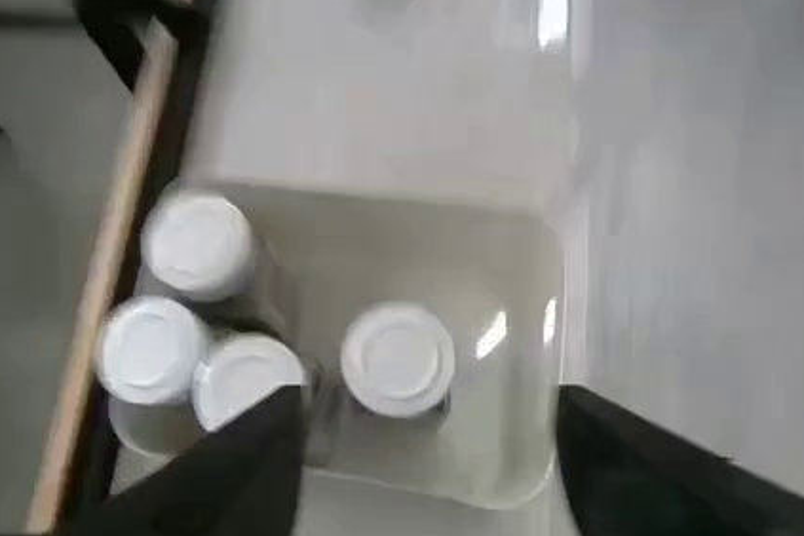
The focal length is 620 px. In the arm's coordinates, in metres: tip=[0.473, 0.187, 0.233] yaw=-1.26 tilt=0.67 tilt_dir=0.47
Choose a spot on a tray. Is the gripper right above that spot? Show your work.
Tray: pixel (500, 373)
Spot straight below the gripper: (455, 477)
Error right in the image: about 0.026 m
Error up in the image: about 0.055 m
Image right, in the arm's axes = (cos(yaw), sin(yaw)) = (cos(-1.26), sin(-1.26)) = (0.306, -0.952)
Image up, in the arm's axes = (-sin(yaw), cos(yaw)) = (0.952, 0.306)
Move = error right * image right + error up * image up = 0.026 * (0.306, -0.952) + 0.055 * (0.952, 0.306) = (0.060, -0.008) m
Target = tip + move = (0.473, 0.187) + (0.060, -0.008) = (0.533, 0.179) m
Distance to move = sqrt(0.060^2 + (-0.008)^2) = 0.061 m
Lined up (within 0.02 m)? 0.061 >= 0.02, so no
